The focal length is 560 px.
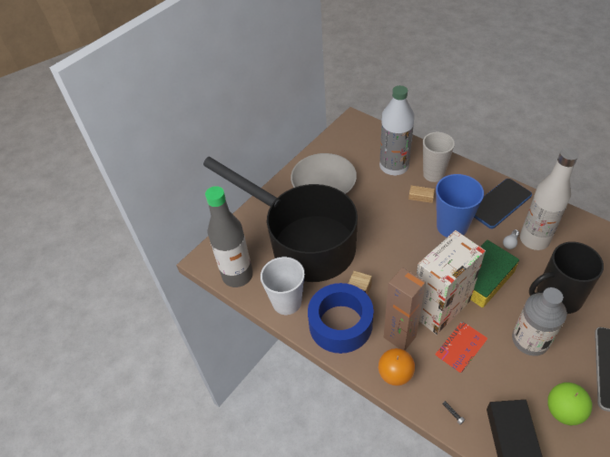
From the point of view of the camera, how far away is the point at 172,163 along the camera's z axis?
1109 millimetres

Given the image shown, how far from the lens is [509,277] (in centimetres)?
104.4

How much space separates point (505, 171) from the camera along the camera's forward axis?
7.752 ft

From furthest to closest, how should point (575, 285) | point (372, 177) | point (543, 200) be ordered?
point (372, 177) > point (543, 200) > point (575, 285)

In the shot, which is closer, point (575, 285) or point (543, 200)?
point (575, 285)

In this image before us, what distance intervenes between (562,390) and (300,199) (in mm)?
583

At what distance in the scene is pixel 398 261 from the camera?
1.088m

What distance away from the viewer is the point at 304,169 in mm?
1247

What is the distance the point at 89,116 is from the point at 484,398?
778 millimetres

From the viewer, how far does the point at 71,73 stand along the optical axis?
0.850m

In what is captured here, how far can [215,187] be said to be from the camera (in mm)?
925

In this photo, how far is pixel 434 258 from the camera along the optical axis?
2.930 ft

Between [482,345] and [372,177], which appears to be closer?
[482,345]

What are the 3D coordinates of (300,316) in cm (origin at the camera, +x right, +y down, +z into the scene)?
(-0.9, 16.0, 102.7)

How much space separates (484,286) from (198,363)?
875 mm

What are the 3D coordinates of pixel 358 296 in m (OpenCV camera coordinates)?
(0.094, 0.121, 0.988)

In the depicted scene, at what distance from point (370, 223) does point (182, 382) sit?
1.023 m
